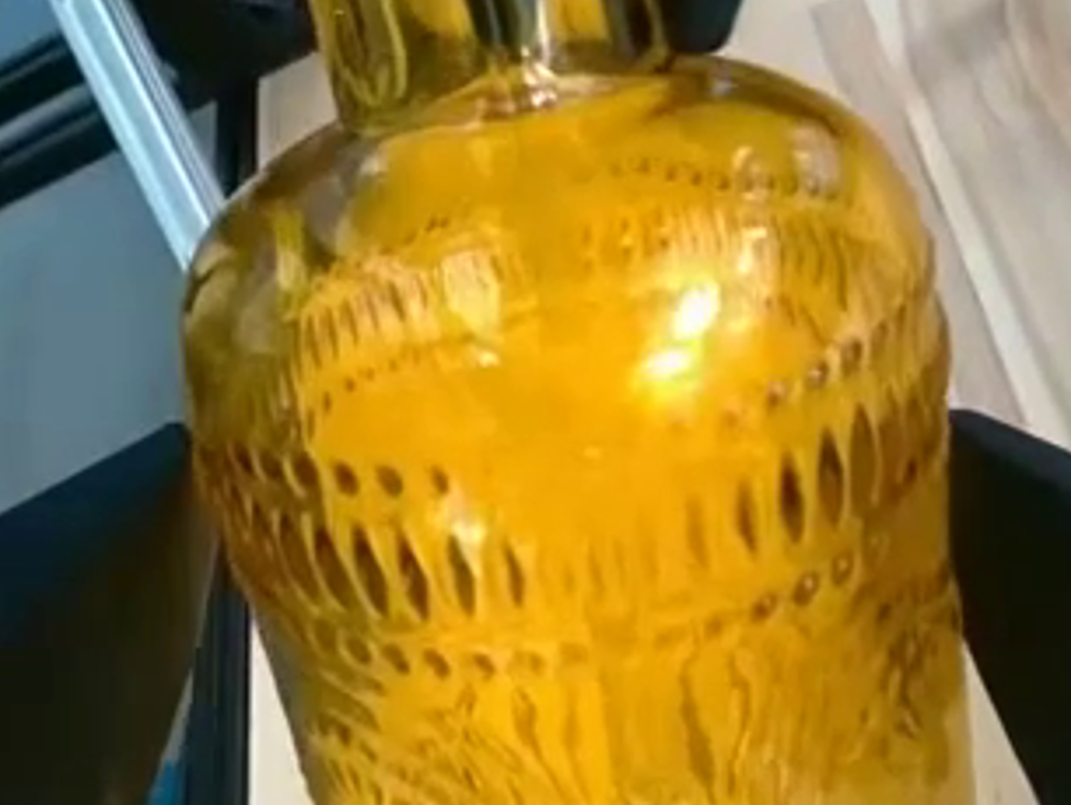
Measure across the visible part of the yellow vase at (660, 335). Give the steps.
True size ≈ 6.0 cm
Edge pixels: (186, 364), (941, 319)
Apparent size = √((941 - 186)² + (364 - 319)²) = 756 px
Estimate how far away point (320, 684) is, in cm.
8.9
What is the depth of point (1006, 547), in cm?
9.0
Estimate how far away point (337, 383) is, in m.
0.080
